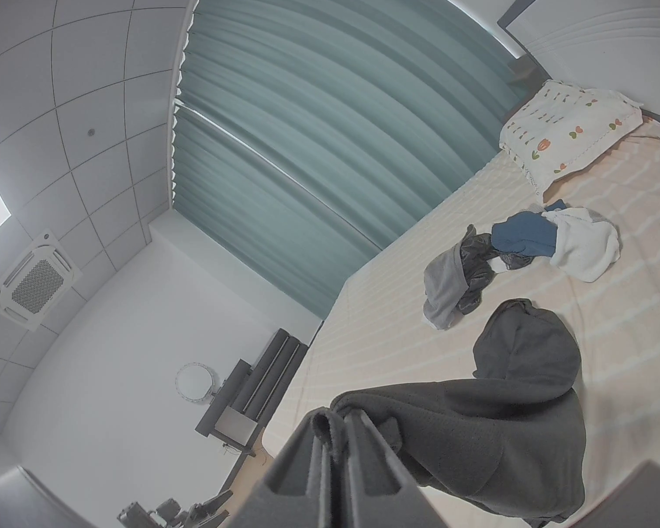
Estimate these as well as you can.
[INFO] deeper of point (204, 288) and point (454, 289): point (204, 288)
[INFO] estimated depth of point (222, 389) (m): 2.22
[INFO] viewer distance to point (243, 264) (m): 3.11
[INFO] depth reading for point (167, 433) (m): 1.89
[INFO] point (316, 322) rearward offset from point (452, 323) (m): 2.66
